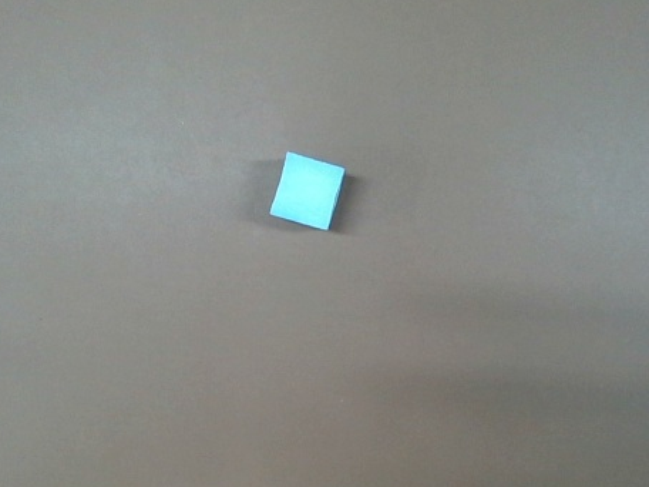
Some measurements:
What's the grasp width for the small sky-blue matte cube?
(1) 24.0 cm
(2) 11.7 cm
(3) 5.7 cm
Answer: 3
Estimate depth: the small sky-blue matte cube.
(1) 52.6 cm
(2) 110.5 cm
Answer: 1
